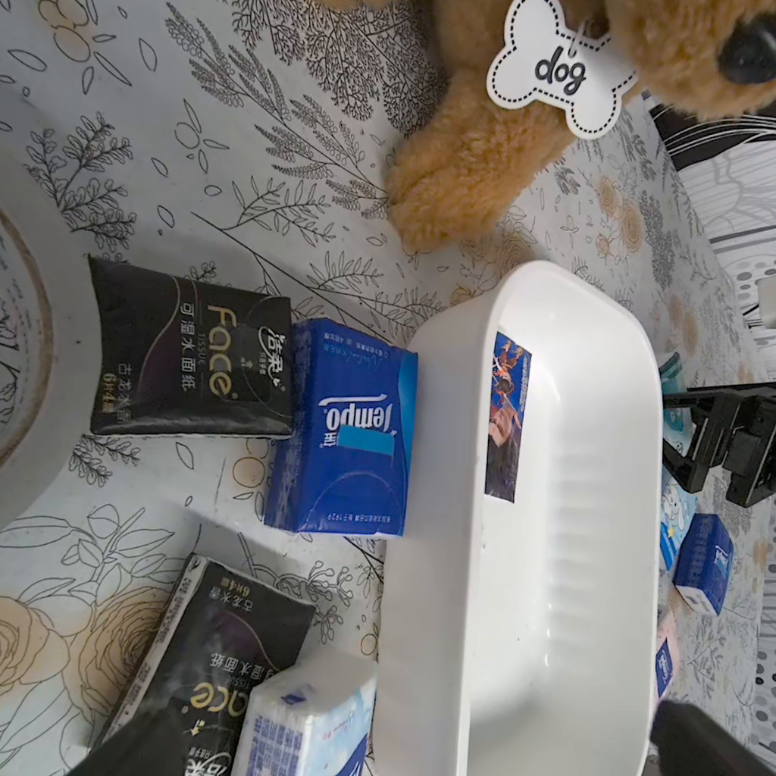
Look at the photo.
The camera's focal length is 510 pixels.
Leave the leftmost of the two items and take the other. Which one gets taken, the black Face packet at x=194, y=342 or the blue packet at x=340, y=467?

the blue packet

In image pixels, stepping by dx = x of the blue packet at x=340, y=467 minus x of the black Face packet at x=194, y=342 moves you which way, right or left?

right

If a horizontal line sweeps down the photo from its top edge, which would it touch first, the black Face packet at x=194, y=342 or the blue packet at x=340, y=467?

the black Face packet

